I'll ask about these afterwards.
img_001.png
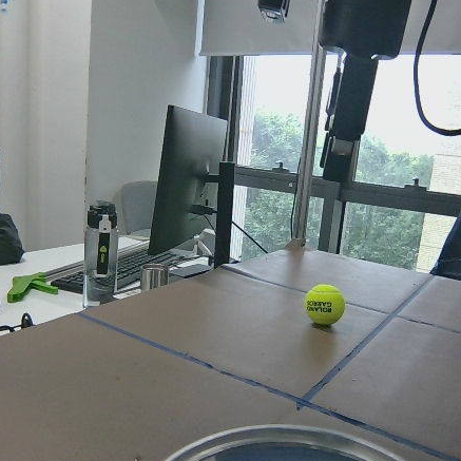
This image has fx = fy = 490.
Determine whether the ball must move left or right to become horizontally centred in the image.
Left
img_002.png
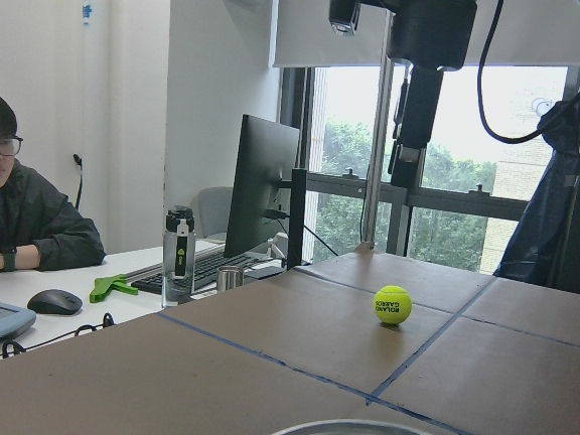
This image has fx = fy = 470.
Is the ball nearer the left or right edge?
Right
